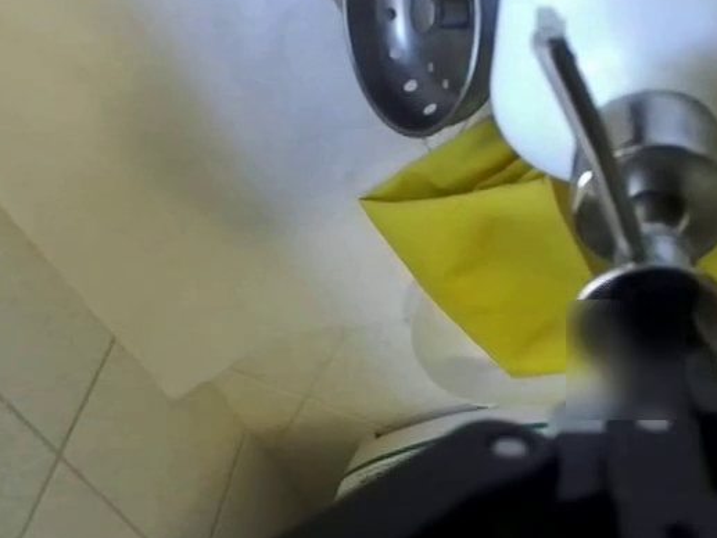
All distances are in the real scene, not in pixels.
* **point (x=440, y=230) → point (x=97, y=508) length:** 194 mm.
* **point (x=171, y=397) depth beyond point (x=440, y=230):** 121 mm.
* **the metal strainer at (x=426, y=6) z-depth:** 341 mm.
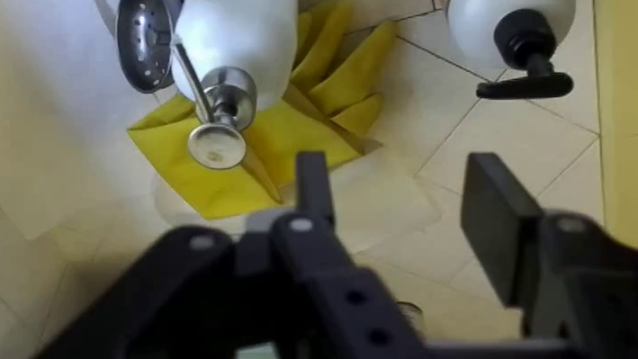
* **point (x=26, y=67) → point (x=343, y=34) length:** 248 mm.
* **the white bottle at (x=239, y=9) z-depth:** 354 mm.
